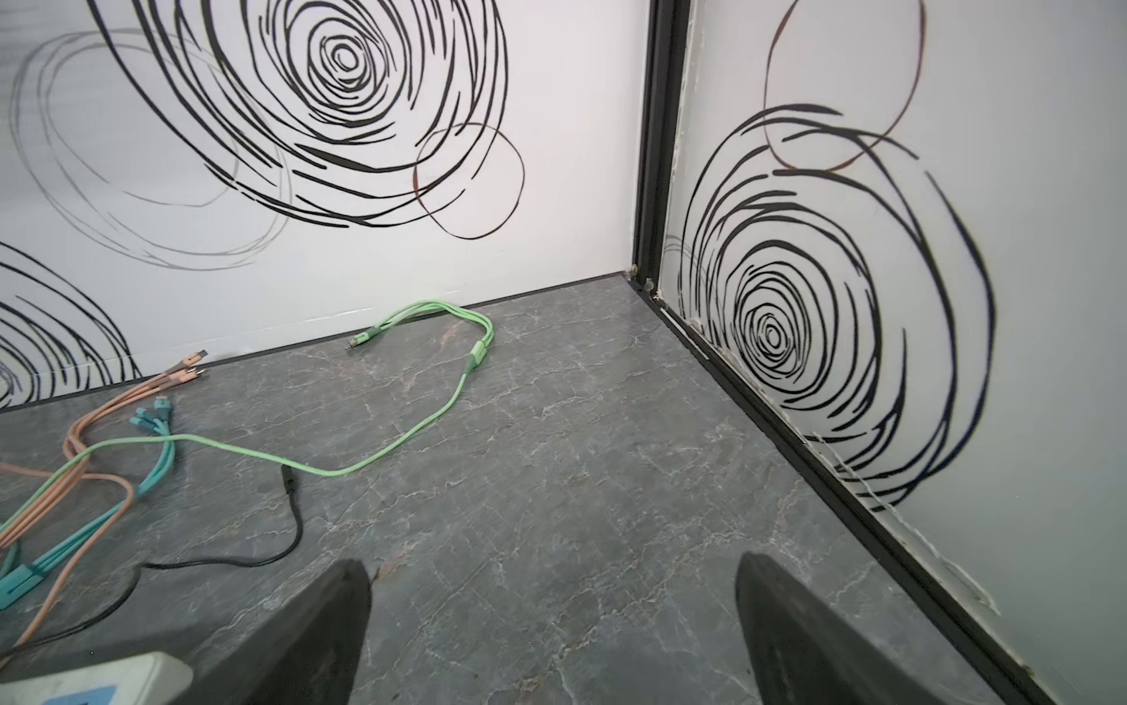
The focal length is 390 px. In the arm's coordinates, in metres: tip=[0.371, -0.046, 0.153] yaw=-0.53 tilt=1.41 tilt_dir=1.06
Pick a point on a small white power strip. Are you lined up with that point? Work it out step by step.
Small white power strip: at (147, 679)
Going straight down, the gripper lands: below the image
Offset right in the image ≈ -0.202 m
Offset up in the image ≈ 0.021 m
Image right, in the arm's axes = (cos(yaw), sin(yaw)) = (cos(-0.53), sin(-0.53)) = (0.863, -0.506)
Image up, in the arm's axes = (-sin(yaw), cos(yaw)) = (0.506, 0.863)
Move = offset right × image right + offset up × image up = -0.202 × (0.863, -0.506) + 0.021 × (0.506, 0.863) = (-0.164, 0.120) m
New position = tip + move = (0.371, -0.046) + (-0.164, 0.120) = (0.207, 0.074) m
Distance to move = √((-0.164)² + 0.120²) = 0.203 m
Lined up (within 0.02 m)? 0.203 ≥ 0.02, so no
